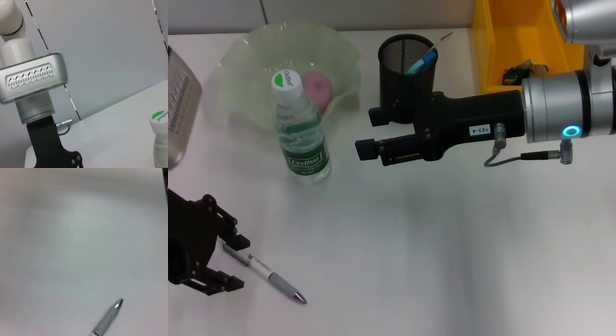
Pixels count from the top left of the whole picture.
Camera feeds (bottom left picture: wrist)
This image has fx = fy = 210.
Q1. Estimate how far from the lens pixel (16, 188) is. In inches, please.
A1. Approximately 12.6 in.

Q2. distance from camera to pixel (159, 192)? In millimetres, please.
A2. Depth: 364 mm.

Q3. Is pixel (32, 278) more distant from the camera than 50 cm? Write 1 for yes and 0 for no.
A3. 0

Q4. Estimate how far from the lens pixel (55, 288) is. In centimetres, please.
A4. 26.8 cm, roughly.

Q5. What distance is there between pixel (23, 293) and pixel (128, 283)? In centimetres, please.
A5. About 13.5 cm, straight-line.

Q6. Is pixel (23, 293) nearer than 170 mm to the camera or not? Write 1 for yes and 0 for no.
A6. 0

